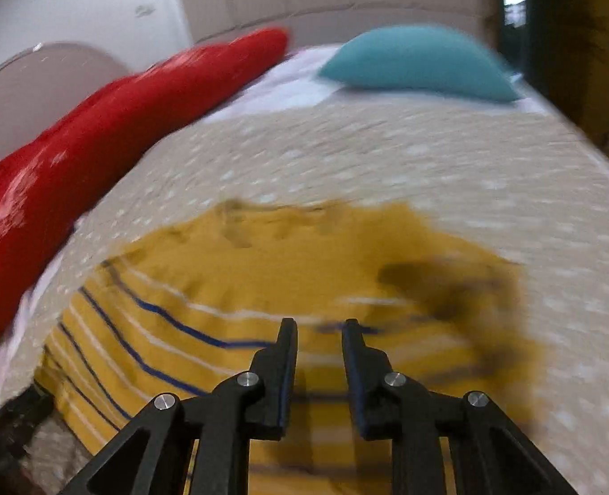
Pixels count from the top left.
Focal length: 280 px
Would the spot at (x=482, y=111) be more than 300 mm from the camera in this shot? Yep
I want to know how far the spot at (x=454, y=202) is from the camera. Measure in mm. 244 mm or so.
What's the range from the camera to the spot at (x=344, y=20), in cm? Somewhere near 132.8 cm.
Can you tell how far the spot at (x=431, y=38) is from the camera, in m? I'd say 0.399 m.
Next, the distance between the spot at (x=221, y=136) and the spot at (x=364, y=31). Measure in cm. Straight line: 163.2 cm.
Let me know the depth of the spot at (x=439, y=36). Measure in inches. Maybe 15.7 in.
